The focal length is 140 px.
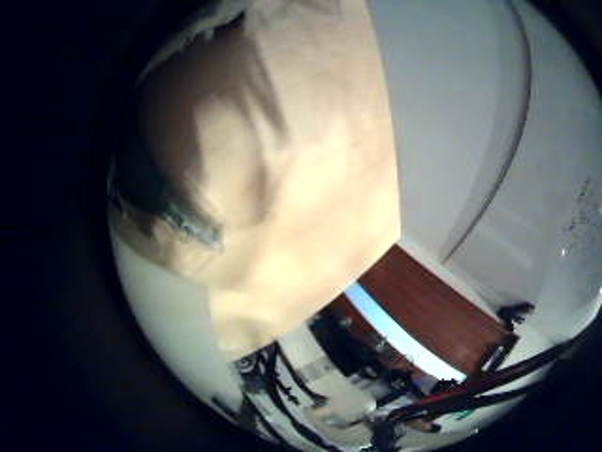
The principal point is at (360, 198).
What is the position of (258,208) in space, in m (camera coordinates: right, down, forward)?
(-0.066, 0.006, 0.077)

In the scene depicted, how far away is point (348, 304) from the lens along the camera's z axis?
121.6 centimetres

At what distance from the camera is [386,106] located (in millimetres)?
106

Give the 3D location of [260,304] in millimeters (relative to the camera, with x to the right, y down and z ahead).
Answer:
(-113, 118, 111)

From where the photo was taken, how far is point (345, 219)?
0.457 feet

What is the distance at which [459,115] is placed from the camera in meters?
0.382

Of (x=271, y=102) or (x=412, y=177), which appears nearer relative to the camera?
(x=271, y=102)

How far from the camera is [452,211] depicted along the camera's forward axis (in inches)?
27.77

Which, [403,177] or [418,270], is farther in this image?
[418,270]

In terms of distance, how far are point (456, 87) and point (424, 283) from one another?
144.0 cm

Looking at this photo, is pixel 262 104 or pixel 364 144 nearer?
pixel 262 104

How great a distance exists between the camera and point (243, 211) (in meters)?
0.071

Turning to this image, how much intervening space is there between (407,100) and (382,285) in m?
1.487

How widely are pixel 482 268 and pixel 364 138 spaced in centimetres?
117.4

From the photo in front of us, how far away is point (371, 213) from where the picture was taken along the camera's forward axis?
16.6 centimetres

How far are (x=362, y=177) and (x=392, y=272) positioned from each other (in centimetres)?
142.1

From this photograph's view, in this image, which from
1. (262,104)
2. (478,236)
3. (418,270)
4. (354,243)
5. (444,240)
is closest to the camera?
(262,104)

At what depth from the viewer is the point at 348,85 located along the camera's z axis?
0.253ft

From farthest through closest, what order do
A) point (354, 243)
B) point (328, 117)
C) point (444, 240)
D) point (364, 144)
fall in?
1. point (444, 240)
2. point (354, 243)
3. point (364, 144)
4. point (328, 117)

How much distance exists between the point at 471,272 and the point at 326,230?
1288 mm

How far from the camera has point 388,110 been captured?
0.109 m

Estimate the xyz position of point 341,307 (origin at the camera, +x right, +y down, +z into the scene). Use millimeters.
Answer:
(-206, 1115, 1214)

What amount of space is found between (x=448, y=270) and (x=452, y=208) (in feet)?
2.758
